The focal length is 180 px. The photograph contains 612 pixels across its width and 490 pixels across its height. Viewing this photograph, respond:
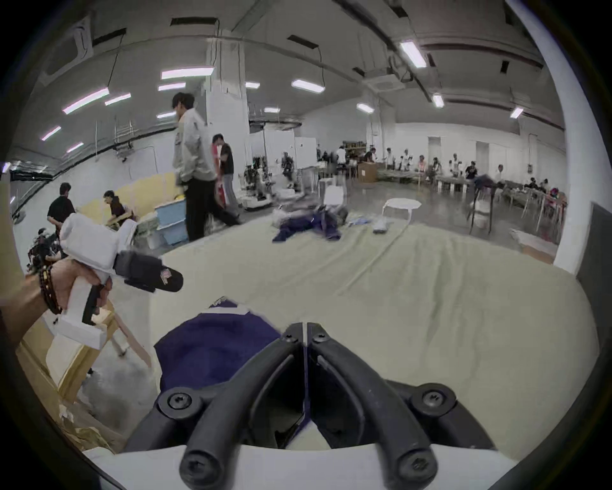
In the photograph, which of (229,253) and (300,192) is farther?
(300,192)

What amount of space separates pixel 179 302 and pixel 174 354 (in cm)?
25.4

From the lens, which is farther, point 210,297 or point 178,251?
point 178,251

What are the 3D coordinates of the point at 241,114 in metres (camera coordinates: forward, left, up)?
(3.363, 1.513, 3.079)

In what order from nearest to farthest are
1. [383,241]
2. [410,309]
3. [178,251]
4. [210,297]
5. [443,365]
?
[443,365], [410,309], [210,297], [383,241], [178,251]

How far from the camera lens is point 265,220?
1.122 m

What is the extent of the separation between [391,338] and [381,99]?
853.6 cm

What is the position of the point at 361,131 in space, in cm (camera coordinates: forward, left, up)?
(635.6, -231.6, 475.0)

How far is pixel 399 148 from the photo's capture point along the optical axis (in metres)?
5.760

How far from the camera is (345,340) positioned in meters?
0.312

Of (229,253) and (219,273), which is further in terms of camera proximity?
(229,253)

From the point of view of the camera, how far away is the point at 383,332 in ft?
1.023

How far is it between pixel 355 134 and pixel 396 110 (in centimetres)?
204.7

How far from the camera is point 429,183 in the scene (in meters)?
5.403

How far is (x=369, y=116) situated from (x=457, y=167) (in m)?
4.123

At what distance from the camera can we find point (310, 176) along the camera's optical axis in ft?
15.940

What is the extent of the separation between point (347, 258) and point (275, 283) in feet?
0.817

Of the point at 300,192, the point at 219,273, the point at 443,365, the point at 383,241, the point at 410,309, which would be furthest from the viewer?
the point at 300,192

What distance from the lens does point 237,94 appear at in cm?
308.6

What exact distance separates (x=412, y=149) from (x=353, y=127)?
2.611 metres

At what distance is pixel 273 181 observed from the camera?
3.869 metres

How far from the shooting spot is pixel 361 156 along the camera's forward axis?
6735 mm

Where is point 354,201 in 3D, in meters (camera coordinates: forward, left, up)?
(3.722, -1.050, 0.945)
